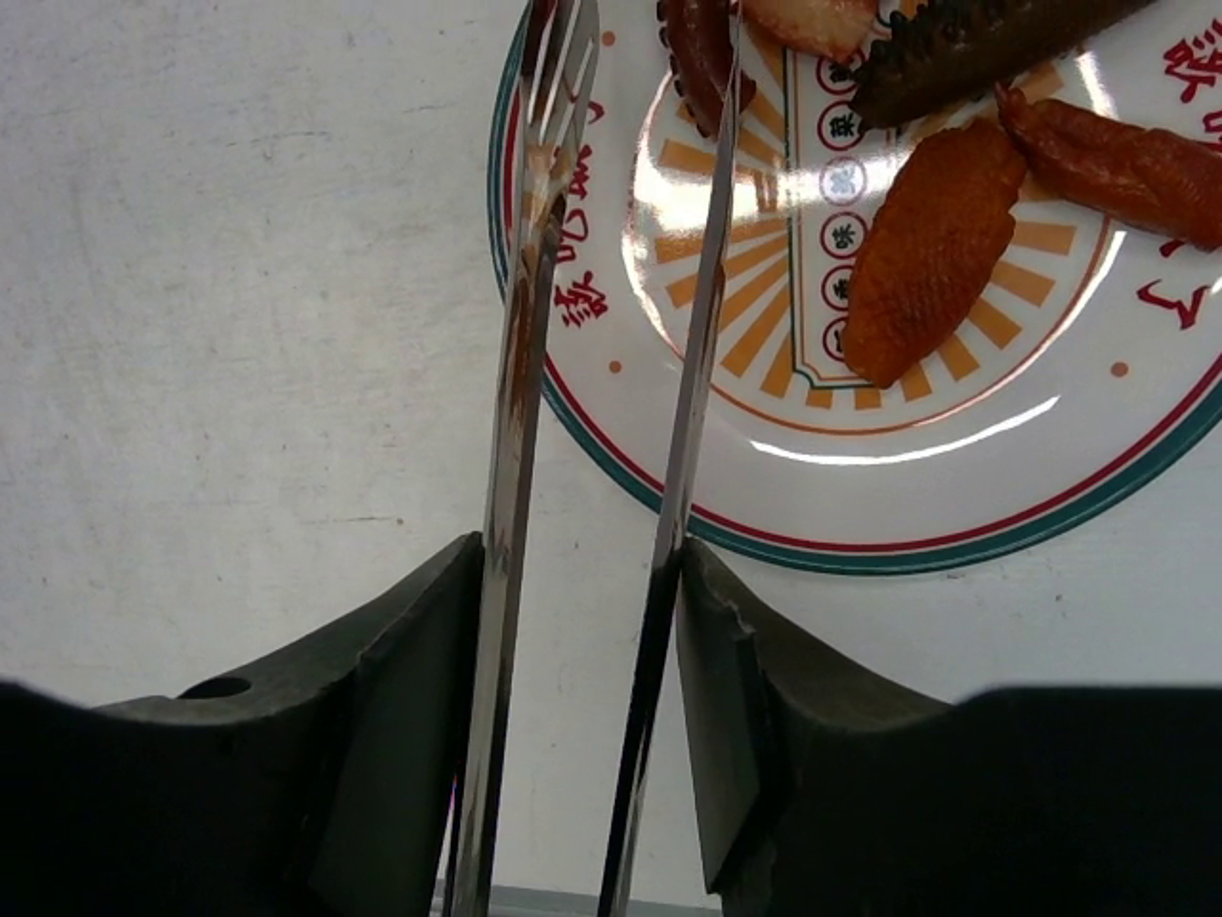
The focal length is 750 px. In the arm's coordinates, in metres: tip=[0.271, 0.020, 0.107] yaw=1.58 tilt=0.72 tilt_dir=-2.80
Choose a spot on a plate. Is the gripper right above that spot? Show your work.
Plate: pixel (1075, 383)
Going straight down, the gripper lands at: (657, 477)
Gap right in the image: about 0.108 m
Gap up in the image: about 0.031 m
Image right, in the arm's axes = (cos(yaw), sin(yaw)) = (cos(1.58), sin(1.58)) = (-0.009, 1.000)
Image up, in the arm's axes = (-sin(yaw), cos(yaw)) = (-1.000, -0.009)
Move = gap right * image right + gap up * image up = 0.108 * (-0.009, 1.000) + 0.031 * (-1.000, -0.009) = (-0.032, 0.108) m
New position = tip + move = (0.271, 0.020) + (-0.032, 0.108) = (0.239, 0.128) m
Distance to move = sqrt((-0.032)^2 + 0.108^2) = 0.113 m
Lined up (within 0.02 m)? 0.113 >= 0.02, so no
